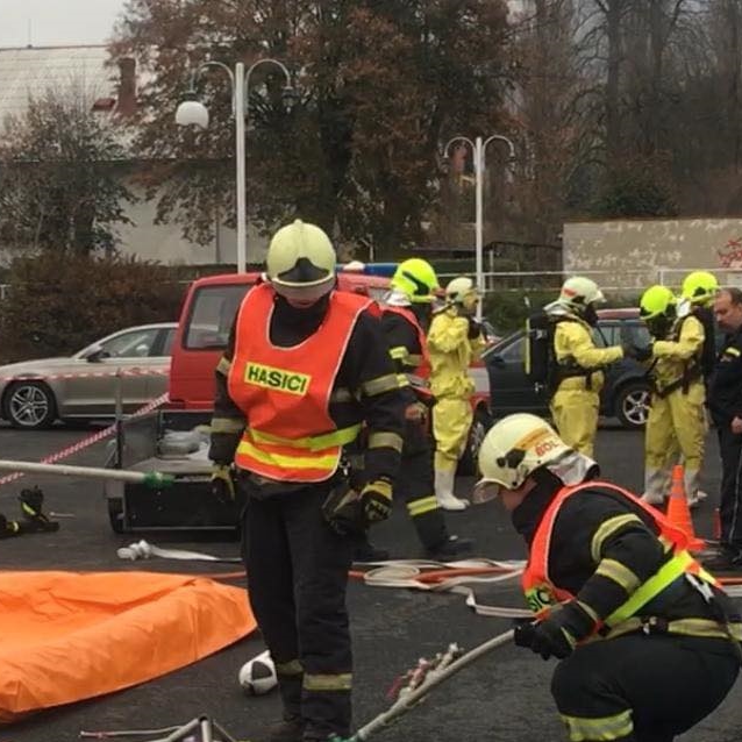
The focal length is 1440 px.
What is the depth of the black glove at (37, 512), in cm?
1047.7
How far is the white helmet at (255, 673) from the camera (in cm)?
601.2
